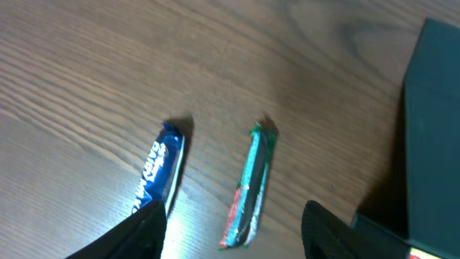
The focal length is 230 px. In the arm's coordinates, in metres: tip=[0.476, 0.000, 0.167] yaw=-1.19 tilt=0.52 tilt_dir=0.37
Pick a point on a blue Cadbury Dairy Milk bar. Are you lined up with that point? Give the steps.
Blue Cadbury Dairy Milk bar: pixel (159, 180)
Where the gripper would land: (229, 169)
Error right in the image ≈ -0.074 m
Error up in the image ≈ -0.010 m
Image right, in the arm's axes = (cos(yaw), sin(yaw)) = (cos(-1.19), sin(-1.19)) = (0.372, -0.928)
Image up, in the arm's axes = (-sin(yaw), cos(yaw)) = (0.928, 0.372)
Move = error right × image right + error up × image up = -0.074 × (0.372, -0.928) + (-0.010) × (0.928, 0.372) = (-0.037, 0.065) m
New position = tip + move = (0.476, 0.000) + (-0.037, 0.065) = (0.439, 0.065) m
Distance to move = √((-0.037)² + 0.065²) = 0.075 m
Lined up (within 0.02 m)? 0.075 ≥ 0.02, so no
